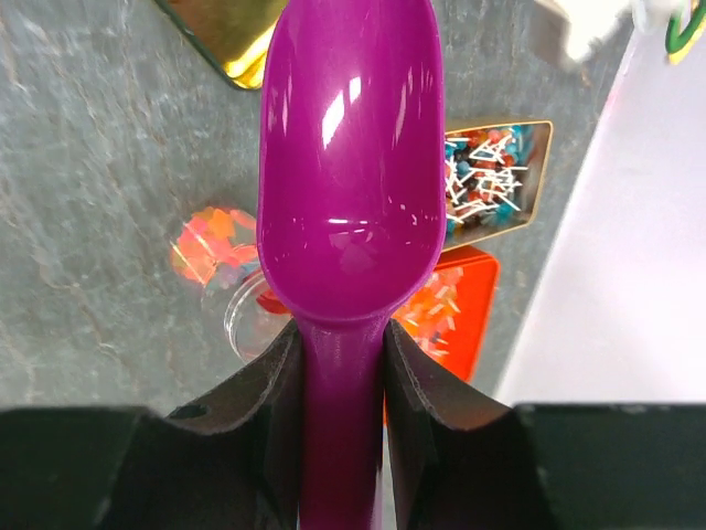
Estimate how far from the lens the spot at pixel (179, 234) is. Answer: 32.1 centimeters
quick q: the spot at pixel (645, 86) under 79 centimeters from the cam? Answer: yes
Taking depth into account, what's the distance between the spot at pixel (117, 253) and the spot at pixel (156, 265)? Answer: 2.8 centimeters
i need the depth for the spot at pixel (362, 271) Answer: 12.2 centimeters
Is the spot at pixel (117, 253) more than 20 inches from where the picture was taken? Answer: no
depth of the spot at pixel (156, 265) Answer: 32.0 centimeters
